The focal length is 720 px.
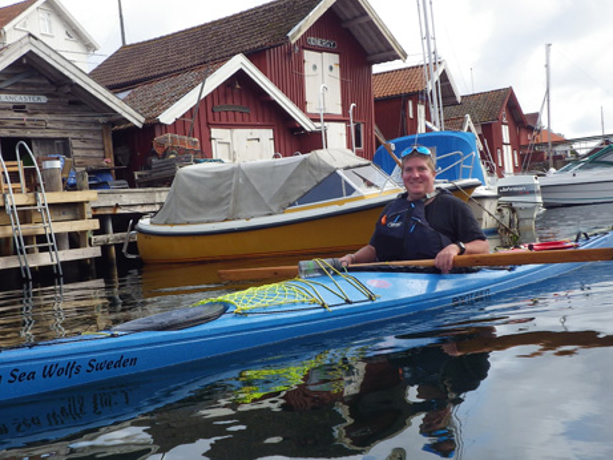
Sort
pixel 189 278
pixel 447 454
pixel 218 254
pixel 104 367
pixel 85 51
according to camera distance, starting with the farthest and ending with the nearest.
pixel 85 51
pixel 218 254
pixel 189 278
pixel 104 367
pixel 447 454

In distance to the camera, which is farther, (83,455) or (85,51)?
(85,51)

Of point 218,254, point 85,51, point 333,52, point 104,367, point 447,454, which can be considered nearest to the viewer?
point 447,454

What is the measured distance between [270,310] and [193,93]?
15.0 metres

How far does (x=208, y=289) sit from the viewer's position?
1038 centimetres

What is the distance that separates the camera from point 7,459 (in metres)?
3.63

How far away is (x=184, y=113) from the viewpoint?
796 inches

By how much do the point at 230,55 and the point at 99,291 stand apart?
13739 millimetres

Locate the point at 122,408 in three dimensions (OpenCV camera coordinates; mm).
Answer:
(-1145, 1116, 4429)

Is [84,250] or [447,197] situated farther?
[84,250]

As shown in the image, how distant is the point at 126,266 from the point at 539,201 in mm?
11721

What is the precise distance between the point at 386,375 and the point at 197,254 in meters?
10.3

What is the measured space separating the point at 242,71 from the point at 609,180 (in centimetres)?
1648

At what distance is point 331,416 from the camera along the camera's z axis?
4020mm

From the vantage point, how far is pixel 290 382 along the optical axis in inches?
192

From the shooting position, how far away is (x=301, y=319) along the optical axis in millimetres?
6067

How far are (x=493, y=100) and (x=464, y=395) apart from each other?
1519 inches

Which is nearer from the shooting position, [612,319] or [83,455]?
[83,455]

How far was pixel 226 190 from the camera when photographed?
581 inches

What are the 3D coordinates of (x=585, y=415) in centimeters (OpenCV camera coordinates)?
(145, 97, 385)

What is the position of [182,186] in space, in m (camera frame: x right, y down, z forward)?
(-2.61, -0.91, 15.17)

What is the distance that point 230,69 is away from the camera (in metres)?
20.7

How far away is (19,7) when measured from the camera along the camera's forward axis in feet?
115
